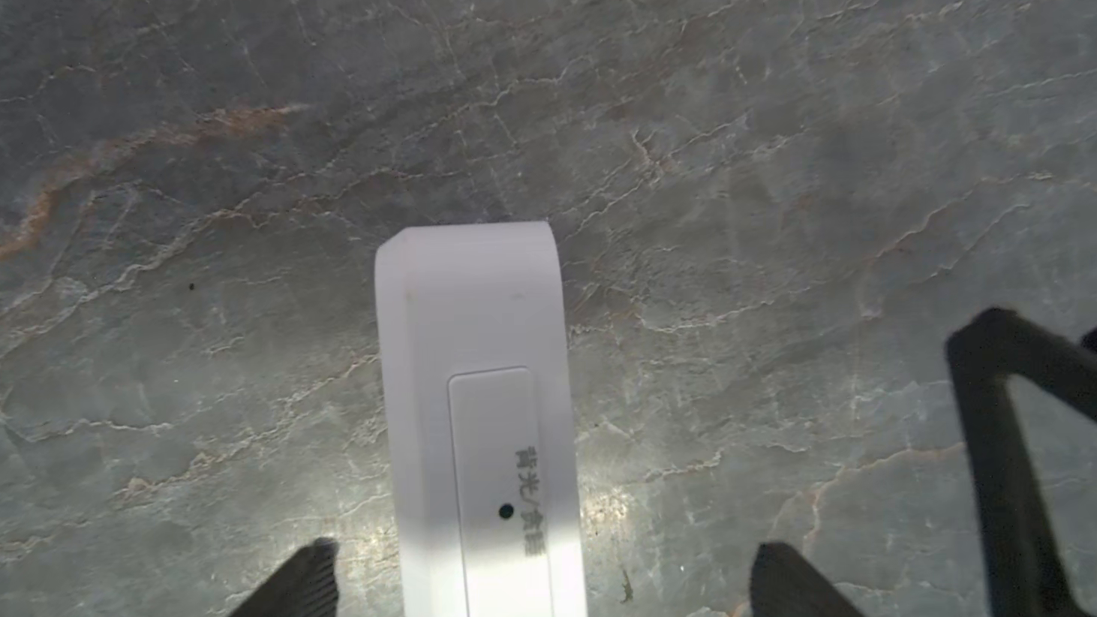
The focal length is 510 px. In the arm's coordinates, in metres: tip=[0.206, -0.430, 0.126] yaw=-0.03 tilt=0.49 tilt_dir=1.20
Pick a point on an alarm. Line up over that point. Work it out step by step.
Alarm: pixel (484, 437)
Going straight down, the gripper lands at: (511, 508)
Offset right in the image ≈ -0.007 m
Offset up in the image ≈ 0.018 m
Image right, in the arm's axes = (cos(yaw), sin(yaw)) = (cos(-0.03), sin(-0.03)) = (1.000, -0.030)
Image up, in the arm's axes = (-sin(yaw), cos(yaw)) = (0.030, 1.000)
Move = offset right * image right + offset up * image up = -0.007 * (1.000, -0.030) + 0.018 * (0.030, 1.000) = (-0.006, 0.018) m
Goal = tip + move = (0.206, -0.430) + (-0.006, 0.018) = (0.200, -0.412) m
Distance to move = sqrt((-0.006)^2 + 0.018^2) = 0.019 m
Lined up before the move (within 0.02 m)? 0.019 < 0.02, so yes
